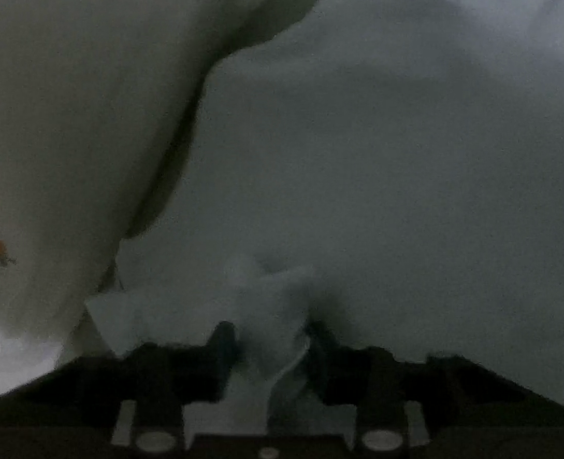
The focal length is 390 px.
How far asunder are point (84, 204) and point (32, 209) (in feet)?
0.137

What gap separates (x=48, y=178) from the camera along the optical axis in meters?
0.234

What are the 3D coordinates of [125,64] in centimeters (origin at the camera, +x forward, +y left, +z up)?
(20.7, 9.5, 10.2)

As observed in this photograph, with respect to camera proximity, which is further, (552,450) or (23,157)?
(23,157)

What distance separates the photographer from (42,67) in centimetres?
17.8

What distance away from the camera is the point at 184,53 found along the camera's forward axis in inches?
8.93

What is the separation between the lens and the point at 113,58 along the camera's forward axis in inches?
7.87

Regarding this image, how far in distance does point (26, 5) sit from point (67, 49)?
0.039 m

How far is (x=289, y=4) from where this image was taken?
21.5 centimetres

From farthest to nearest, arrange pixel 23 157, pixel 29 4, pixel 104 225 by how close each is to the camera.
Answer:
pixel 104 225, pixel 23 157, pixel 29 4

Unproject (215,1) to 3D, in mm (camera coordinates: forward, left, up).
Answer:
(211, 41, 144)

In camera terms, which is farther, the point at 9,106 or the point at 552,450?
the point at 9,106

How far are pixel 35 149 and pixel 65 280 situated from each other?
15.0 cm

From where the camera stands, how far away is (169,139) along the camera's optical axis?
0.278 m

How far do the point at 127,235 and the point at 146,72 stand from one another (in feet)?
0.506

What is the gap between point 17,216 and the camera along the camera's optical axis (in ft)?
0.788

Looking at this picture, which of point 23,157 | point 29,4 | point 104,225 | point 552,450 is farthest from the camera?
point 104,225

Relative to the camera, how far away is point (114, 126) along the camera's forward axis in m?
0.236

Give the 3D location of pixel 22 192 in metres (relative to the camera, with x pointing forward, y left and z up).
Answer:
(0.229, 0.184, 0.027)

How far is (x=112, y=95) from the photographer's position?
0.716 ft

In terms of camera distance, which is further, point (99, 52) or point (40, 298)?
point (40, 298)

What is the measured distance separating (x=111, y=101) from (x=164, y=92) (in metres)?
0.038
